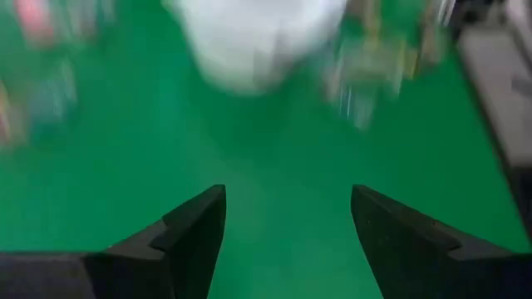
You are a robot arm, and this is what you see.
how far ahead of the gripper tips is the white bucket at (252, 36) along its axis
4.1 in forward.
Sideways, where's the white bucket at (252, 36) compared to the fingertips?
For the white bucket at (252, 36): 0.8 in left.
